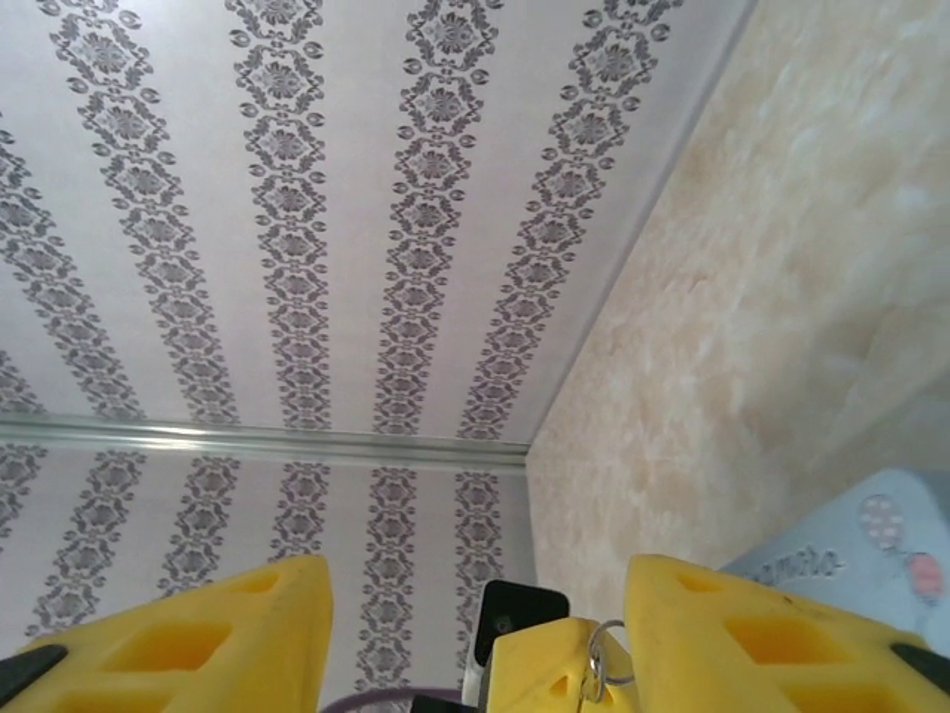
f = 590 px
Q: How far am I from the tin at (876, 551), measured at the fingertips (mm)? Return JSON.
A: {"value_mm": 159}
